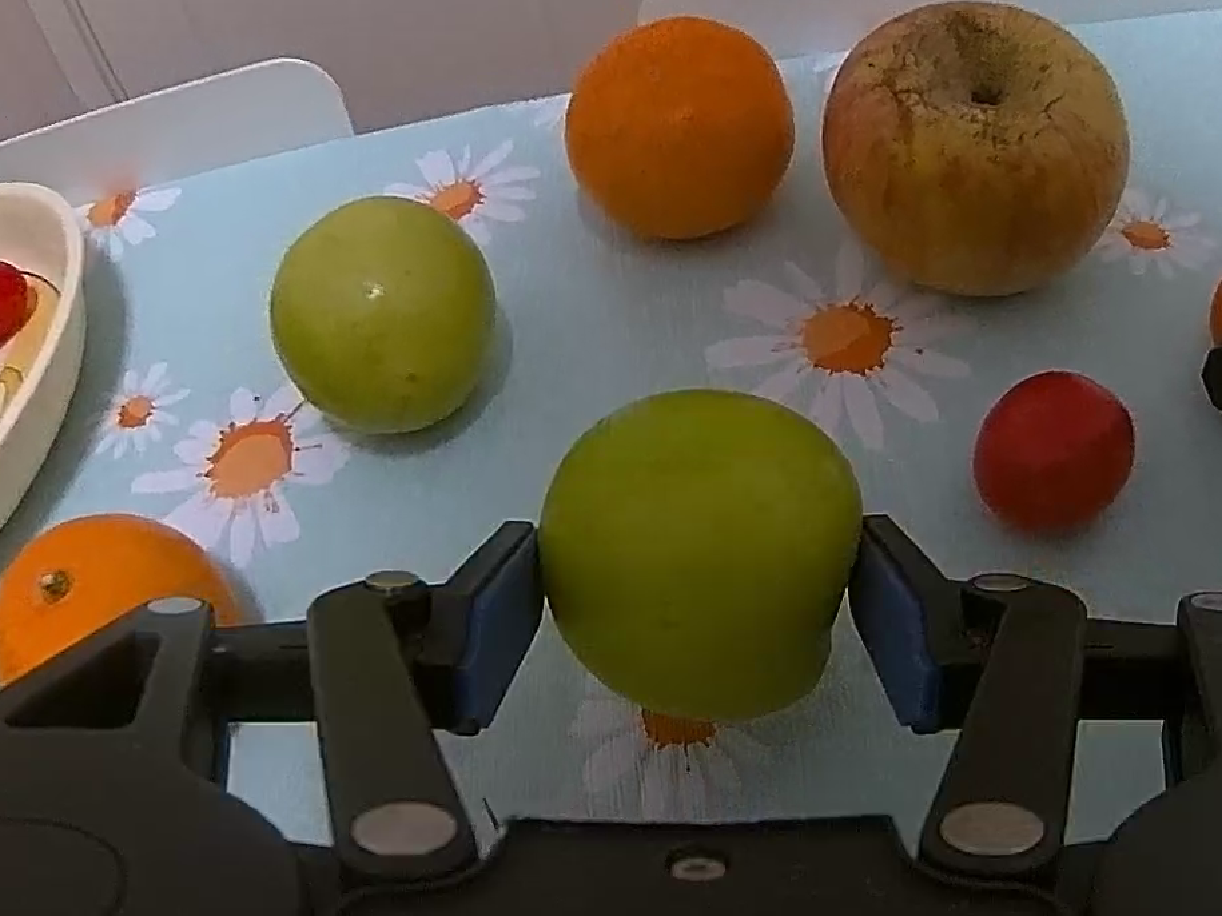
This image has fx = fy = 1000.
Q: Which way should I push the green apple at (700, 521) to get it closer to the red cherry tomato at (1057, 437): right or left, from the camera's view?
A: right
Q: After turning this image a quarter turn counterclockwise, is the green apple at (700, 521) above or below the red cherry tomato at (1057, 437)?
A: below
